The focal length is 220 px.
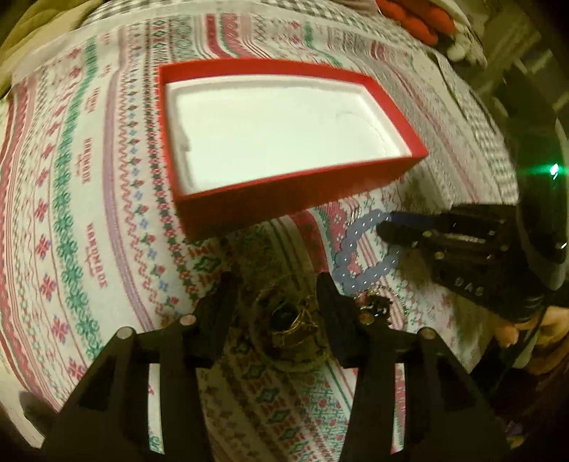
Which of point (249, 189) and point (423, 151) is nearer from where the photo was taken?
point (249, 189)

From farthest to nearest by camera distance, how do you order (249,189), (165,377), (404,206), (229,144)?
(404,206) → (229,144) → (249,189) → (165,377)

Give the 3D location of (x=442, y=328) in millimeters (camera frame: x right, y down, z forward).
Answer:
(168, 105, 153)

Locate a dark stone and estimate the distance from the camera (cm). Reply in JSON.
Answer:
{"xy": [284, 316], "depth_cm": 11.6}

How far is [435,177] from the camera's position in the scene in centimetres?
21.7

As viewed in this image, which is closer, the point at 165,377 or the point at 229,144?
the point at 165,377

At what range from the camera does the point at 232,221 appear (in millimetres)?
112

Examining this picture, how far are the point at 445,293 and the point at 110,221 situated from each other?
29.3cm

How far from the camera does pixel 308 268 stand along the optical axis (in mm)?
137

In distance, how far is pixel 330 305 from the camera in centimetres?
8.6

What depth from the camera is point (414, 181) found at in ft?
0.655

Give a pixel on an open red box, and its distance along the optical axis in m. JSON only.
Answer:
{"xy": [382, 103], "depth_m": 0.158}

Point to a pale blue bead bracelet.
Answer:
[350, 248]

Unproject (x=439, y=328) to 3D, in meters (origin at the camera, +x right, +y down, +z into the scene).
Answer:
(0.161, 0.102, 0.152)

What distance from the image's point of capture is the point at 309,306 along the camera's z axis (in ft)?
0.426

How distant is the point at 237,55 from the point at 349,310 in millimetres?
258

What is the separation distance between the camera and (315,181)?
10.4cm

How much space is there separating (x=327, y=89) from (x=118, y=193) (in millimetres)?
173

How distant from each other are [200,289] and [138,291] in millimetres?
37

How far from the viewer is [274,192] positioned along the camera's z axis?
98mm
